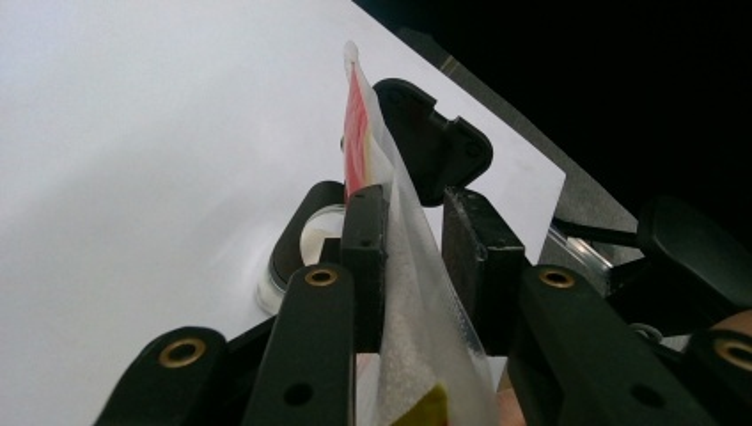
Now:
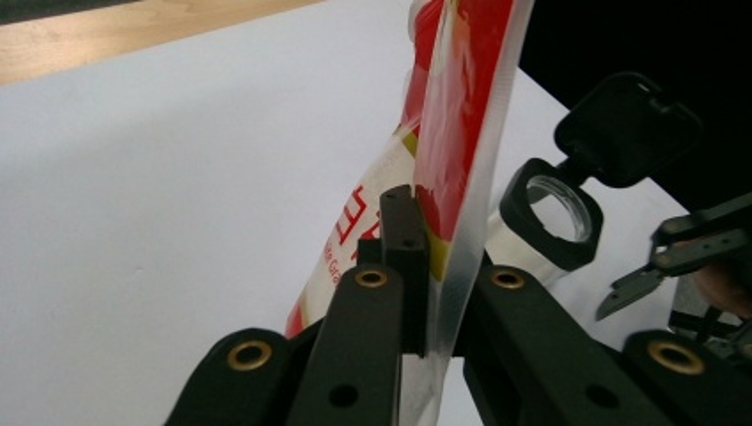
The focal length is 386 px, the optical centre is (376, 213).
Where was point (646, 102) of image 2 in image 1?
[426, 116]
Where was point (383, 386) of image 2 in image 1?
on the gripper
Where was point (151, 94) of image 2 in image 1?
out of view
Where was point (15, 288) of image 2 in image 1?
out of view
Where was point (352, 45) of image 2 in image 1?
[119, 21]
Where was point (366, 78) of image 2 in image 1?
[140, 70]
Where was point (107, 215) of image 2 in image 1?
out of view
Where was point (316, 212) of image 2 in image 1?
[51, 288]
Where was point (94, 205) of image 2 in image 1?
out of view
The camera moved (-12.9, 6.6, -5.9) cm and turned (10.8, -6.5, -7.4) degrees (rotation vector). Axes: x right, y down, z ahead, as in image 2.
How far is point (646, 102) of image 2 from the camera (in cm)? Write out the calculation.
Match in image 1: (426, 116)
Lens distortion: small
Corrected for the turn = (426, 116) rotated by (-10.8, 6.5, 7.4) degrees = (477, 199)
Shift in x = 477 - 646 = -169 px
Pixels from centre = 477 - 376 = 101 px
Depth = (focal length · move right - pixels from centre · move ahead) / shift = (386 · (-12.9) - 101 · (-5.9)) / (-169) = (-4979.4 - (-595.9)) / (-169) = -4383.5 / (-169) = 25.9 cm
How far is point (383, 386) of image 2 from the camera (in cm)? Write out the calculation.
Match in image 1: it moves with the camera, so can't triangulate
Depth ≈ 5.1 cm
